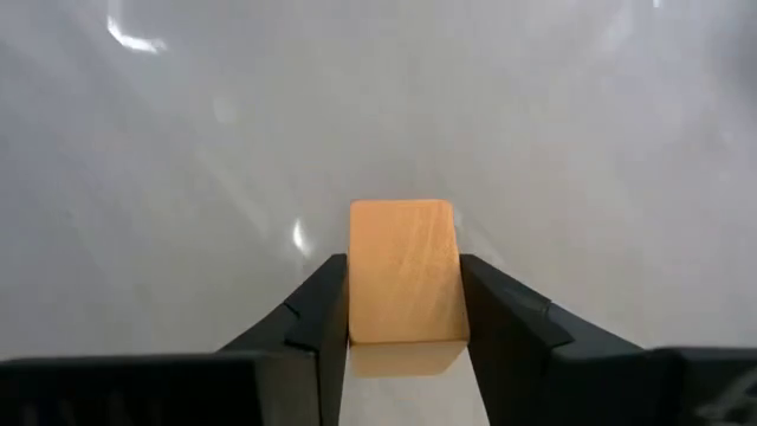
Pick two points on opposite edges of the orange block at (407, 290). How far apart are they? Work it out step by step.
Physical size ≈ 5.3 cm
Edge pixels: (406, 200), (409, 375)
Apparent size = sqrt((409 - 406)^2 + (375 - 200)^2) = 175 px
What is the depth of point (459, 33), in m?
0.162
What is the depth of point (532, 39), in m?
0.162
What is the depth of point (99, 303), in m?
0.152
